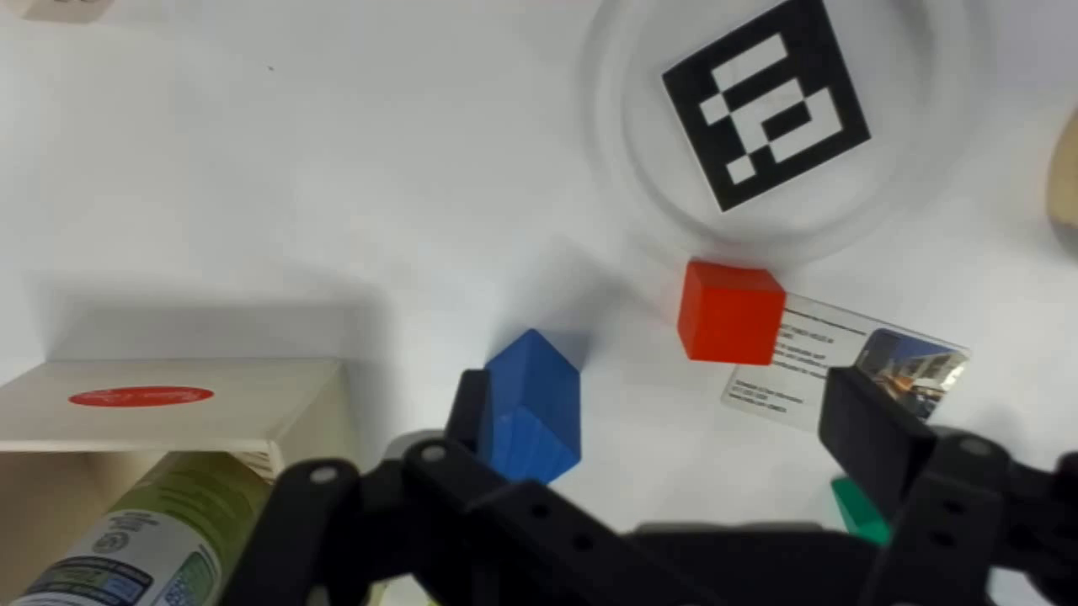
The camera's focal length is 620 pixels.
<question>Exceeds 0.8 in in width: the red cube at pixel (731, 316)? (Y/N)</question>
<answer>Y.</answer>
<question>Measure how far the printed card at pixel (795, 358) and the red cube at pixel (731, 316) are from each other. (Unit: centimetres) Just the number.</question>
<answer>5.5</answer>
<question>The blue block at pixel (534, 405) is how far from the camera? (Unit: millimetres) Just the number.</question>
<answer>208</answer>
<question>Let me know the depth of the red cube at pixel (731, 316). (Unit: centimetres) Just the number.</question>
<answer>21.3</answer>
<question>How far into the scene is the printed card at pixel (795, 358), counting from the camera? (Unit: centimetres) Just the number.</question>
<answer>25.0</answer>
